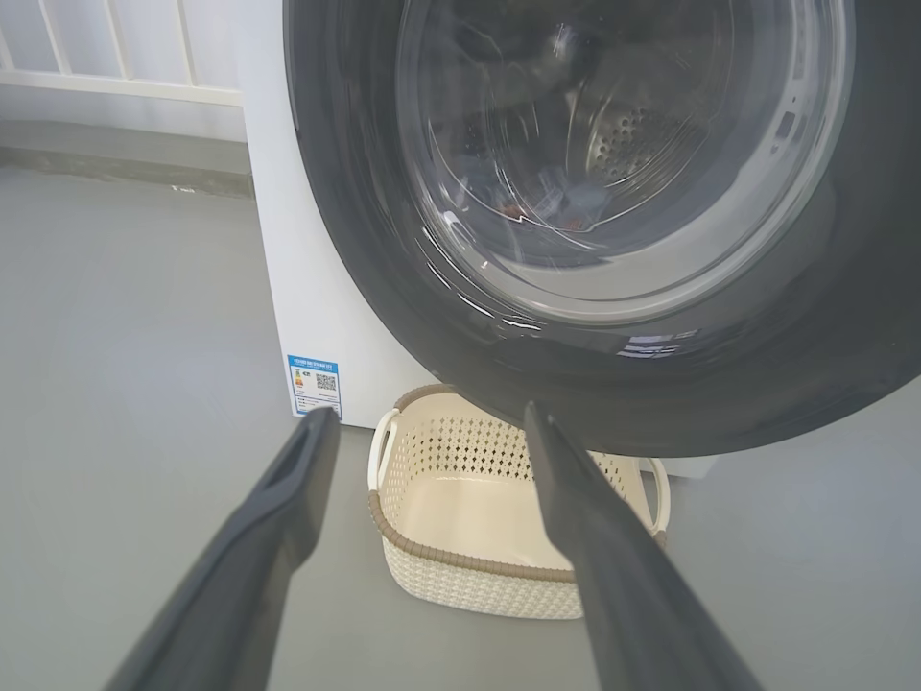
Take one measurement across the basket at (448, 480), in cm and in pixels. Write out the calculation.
Real span ≈ 23.8 cm
Endpoints: (416, 389), (497, 614)
Apparent span = √((497 - 416)² + (614 - 389)²) = 239 px
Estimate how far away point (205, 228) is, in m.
1.03
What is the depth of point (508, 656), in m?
0.44
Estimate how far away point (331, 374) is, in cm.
57.9
